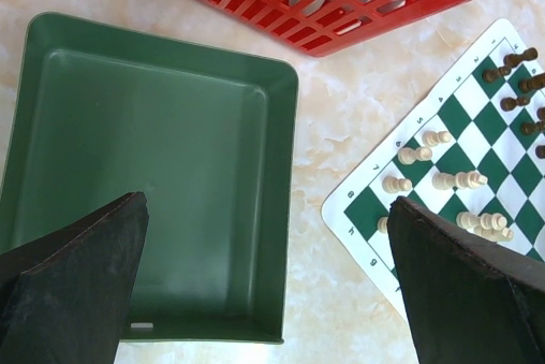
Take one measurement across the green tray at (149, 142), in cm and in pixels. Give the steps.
Real size ≈ 20.1 cm
Edges: (127, 341), (179, 41)
Apparent size = √((179 - 127)² + (341 - 41)²) = 304 px
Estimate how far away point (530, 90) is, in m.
0.480
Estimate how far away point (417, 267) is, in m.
0.119
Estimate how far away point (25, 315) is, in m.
0.076
